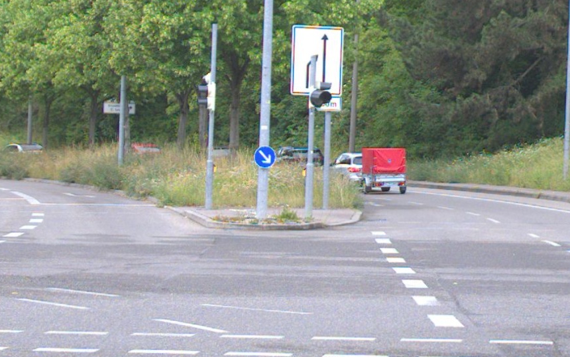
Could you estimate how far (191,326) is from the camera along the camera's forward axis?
18.9m

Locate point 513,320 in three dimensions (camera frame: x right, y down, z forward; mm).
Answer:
(2049, 1267, 20297)

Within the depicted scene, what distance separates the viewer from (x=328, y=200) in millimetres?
46488

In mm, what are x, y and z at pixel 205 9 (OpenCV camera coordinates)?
(-2123, -4495, 61041)

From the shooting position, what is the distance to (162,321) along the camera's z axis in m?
19.6

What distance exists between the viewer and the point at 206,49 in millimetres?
61693

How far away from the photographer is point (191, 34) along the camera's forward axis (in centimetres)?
6050

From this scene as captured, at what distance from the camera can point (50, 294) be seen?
76.8 ft

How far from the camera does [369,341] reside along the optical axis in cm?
1776

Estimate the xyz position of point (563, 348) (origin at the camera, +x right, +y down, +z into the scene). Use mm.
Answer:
(2131, 1288, 17330)

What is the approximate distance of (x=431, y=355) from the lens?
16.6 metres

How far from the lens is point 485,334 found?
18488 mm
